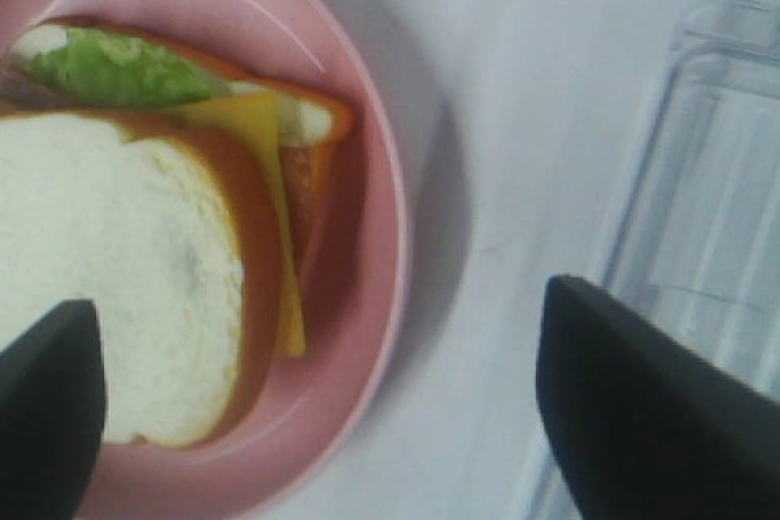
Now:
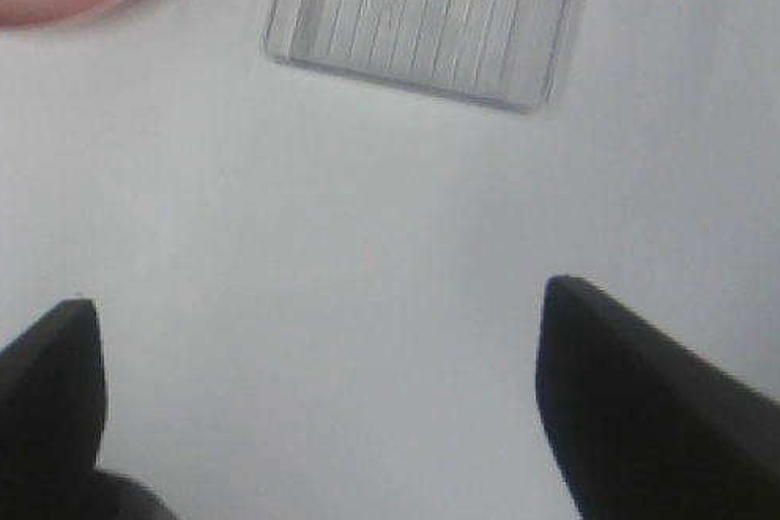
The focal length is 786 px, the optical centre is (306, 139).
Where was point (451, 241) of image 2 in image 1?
out of view
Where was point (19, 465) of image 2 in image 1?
on the gripper
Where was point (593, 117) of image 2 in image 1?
out of view
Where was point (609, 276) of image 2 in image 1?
out of view
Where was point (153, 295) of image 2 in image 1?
out of view
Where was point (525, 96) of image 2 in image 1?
out of view
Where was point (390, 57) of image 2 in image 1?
out of view
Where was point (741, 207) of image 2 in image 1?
out of view
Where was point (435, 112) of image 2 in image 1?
out of view
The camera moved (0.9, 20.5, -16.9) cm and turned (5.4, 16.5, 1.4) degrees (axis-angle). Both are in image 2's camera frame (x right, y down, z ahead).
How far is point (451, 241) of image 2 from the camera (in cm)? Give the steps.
Match in image 1: out of view, so can't triangulate
Depth by eye ≈ 39.3 cm
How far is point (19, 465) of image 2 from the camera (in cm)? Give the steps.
Match in image 1: it moves with the camera, so can't triangulate
Depth by eye ≈ 8.9 cm
